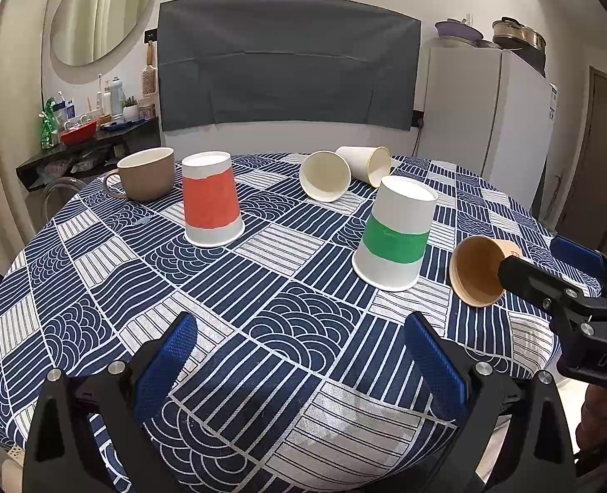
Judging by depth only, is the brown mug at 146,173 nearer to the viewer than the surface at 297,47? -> Yes.
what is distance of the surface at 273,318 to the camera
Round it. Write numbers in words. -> Twenty centimetres.
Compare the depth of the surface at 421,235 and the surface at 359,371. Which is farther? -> The surface at 421,235.
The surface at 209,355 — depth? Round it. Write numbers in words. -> Sixteen centimetres.
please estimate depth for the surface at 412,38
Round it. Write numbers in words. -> Eighty-three centimetres.
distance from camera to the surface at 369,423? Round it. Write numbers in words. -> Thirteen centimetres.
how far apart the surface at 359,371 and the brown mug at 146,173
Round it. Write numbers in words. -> Thirty-six centimetres.
